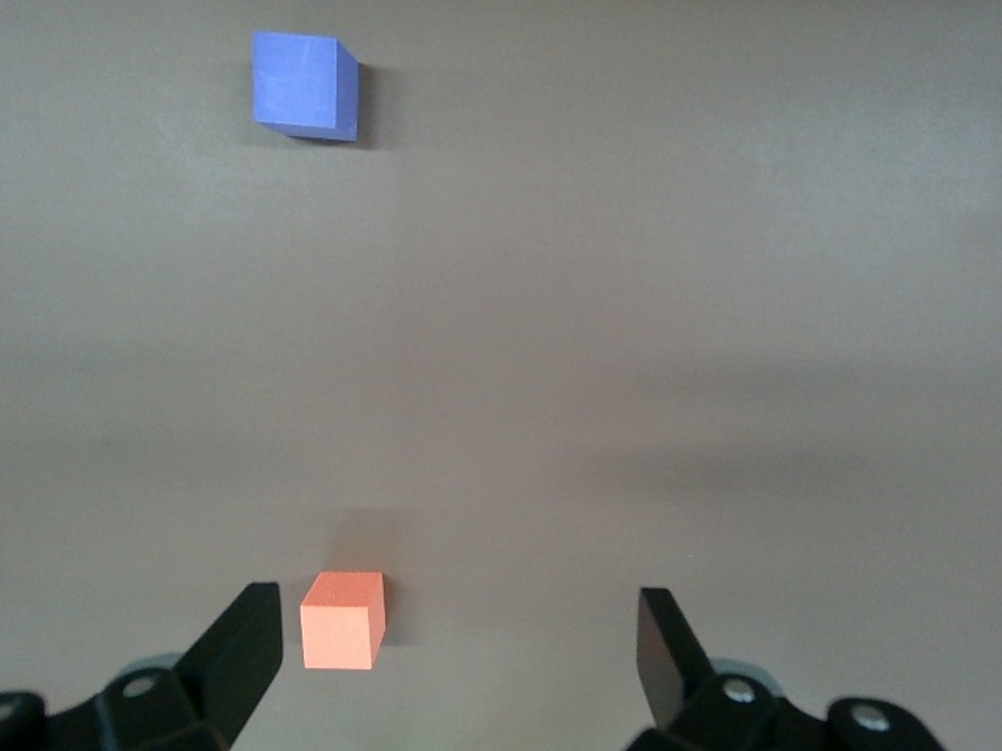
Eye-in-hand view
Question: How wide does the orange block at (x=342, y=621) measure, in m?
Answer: Maybe 0.078 m.

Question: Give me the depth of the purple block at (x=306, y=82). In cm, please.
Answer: Estimated at 42.7 cm.

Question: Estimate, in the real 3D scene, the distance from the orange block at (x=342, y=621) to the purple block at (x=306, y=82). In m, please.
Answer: About 0.436 m, straight-line.

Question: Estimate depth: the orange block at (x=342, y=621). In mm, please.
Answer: Somewhere near 528 mm.

